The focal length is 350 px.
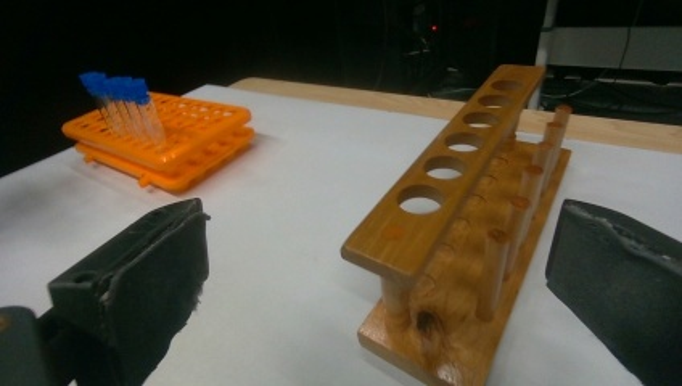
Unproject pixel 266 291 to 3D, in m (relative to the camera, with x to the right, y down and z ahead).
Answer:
(-0.052, 0.070, 0.247)

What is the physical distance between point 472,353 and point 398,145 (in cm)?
24.4

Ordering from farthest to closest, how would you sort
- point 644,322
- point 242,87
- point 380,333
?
point 242,87 > point 380,333 > point 644,322

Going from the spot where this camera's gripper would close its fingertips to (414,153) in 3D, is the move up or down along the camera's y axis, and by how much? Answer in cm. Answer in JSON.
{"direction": "up", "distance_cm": 4.7}

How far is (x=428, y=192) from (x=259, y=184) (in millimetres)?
222

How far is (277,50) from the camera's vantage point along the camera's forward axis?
5.378 ft

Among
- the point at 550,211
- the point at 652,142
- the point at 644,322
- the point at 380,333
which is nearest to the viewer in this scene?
the point at 644,322

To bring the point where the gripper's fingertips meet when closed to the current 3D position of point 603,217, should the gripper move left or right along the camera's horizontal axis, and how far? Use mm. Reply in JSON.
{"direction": "right", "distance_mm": 46}

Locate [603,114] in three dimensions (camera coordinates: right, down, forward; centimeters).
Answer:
(115.0, -33.8, 151.3)

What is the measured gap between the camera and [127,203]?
367mm

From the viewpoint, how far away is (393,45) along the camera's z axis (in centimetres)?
152.4

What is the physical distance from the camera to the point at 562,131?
0.750 feet

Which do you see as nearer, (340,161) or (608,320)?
(608,320)

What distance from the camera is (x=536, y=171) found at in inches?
7.59

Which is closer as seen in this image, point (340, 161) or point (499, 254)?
point (499, 254)

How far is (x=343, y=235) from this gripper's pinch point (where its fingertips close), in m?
0.17

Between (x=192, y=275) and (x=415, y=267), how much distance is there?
0.287 ft

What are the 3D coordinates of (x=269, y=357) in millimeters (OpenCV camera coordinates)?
(-42, 98, 207)

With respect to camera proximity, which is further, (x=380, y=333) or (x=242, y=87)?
(x=242, y=87)

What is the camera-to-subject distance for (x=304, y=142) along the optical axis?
41.8 cm

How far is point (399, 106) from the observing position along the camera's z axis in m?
0.51

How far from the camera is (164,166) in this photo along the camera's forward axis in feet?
1.10

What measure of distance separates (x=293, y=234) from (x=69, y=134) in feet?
1.15

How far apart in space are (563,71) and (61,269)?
2.21 meters

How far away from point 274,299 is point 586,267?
0.20 meters

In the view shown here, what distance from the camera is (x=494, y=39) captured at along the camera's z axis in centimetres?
146.9

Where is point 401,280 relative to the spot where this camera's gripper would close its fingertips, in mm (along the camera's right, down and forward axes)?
(15, 29, 27)
